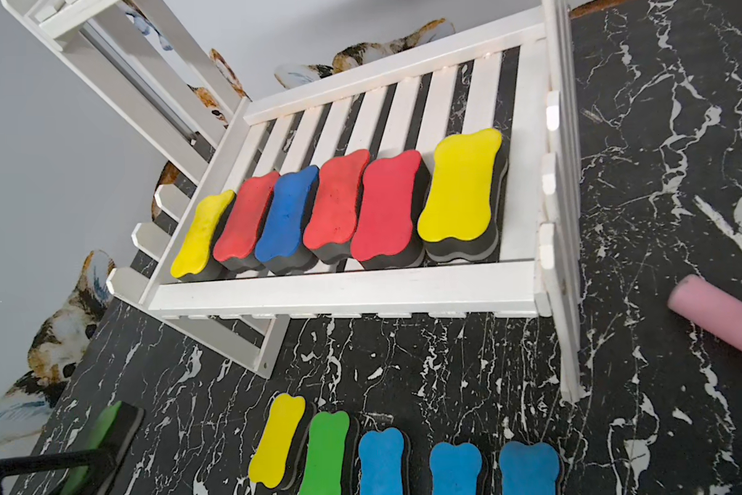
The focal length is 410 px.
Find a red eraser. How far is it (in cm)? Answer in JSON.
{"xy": [336, 206], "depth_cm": 25.6}
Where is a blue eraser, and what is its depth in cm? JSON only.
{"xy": [455, 463], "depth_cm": 28.6}
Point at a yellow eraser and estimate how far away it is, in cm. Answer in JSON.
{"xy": [266, 470], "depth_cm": 34.8}
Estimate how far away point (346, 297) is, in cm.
23.2
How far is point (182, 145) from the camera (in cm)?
34.1
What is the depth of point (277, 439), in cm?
35.7
